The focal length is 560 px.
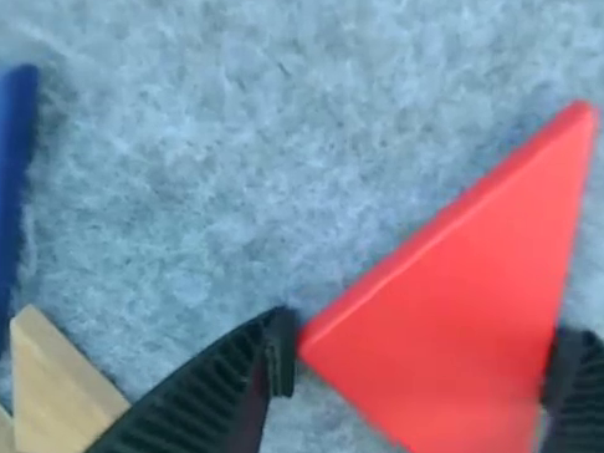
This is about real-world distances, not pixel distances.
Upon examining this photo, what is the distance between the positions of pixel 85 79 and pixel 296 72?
0.121 feet

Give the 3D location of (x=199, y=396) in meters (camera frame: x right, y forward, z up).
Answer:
(-0.017, 0.094, -0.028)

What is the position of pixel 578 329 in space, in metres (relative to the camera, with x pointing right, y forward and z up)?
(0.055, 0.109, -0.020)

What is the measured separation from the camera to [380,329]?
105 mm

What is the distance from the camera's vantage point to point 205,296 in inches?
4.53

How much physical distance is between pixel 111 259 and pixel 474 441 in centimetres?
8.2

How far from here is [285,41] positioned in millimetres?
94

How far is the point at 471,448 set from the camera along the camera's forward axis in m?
0.114

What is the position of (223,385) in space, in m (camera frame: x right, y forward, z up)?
(-0.013, 0.096, -0.027)

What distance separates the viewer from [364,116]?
98mm

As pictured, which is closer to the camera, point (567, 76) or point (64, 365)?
point (567, 76)

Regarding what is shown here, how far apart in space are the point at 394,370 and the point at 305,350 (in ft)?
0.058

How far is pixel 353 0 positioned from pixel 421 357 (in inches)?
2.58

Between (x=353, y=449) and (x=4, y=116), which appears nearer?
(x=4, y=116)

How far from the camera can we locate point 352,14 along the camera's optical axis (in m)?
0.091

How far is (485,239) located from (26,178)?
0.279ft

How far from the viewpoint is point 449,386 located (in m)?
0.108

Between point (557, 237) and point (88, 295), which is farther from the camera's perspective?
point (88, 295)

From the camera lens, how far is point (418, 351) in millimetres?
106

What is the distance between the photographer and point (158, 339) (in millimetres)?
120
